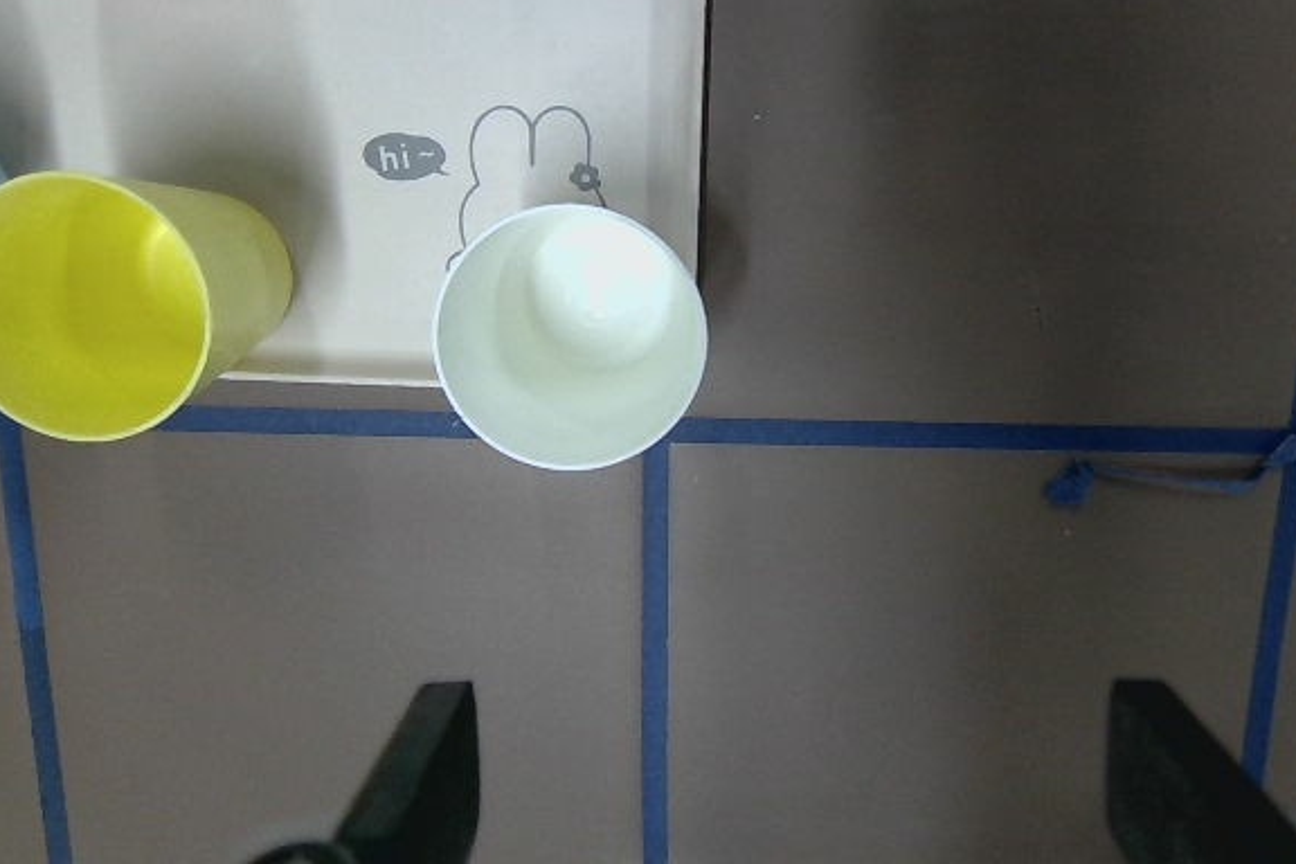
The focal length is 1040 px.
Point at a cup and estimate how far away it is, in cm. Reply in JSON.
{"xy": [138, 289], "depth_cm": 34.7}
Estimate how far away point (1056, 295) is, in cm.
37.6
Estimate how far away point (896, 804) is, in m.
0.416
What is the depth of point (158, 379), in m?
0.332
